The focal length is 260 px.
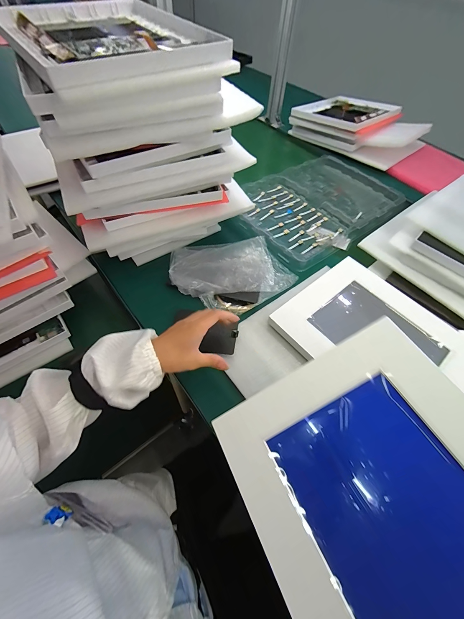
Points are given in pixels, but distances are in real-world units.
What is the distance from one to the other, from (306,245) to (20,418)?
600mm

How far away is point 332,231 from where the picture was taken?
0.662 metres

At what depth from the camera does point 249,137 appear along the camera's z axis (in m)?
1.081

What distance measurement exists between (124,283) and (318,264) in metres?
0.427

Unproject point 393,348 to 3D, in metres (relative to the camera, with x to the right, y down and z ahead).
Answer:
(0.183, 0.044, 0.294)

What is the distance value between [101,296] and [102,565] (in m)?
0.431

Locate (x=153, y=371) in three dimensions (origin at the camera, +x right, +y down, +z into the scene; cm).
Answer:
(-9.9, 7.8, 32.8)

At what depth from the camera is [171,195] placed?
471mm

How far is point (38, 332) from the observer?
488mm

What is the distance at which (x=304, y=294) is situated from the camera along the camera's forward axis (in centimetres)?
50.4

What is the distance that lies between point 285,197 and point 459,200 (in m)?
0.402

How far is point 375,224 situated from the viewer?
673mm

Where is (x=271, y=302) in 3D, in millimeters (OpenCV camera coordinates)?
(79, -14, 523)

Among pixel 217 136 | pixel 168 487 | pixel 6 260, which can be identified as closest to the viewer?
pixel 6 260

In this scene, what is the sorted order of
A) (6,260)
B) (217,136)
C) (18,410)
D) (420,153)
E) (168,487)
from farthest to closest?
(420,153)
(168,487)
(217,136)
(6,260)
(18,410)

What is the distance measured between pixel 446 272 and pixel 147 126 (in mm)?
592

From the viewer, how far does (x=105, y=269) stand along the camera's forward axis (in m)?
0.550

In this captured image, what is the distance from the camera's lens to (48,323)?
496 mm

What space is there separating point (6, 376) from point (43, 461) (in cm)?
23.2

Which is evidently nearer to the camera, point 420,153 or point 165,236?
point 165,236

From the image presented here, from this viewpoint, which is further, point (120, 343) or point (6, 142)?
point (6, 142)

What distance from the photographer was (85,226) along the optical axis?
46.0 cm

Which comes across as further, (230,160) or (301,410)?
(230,160)
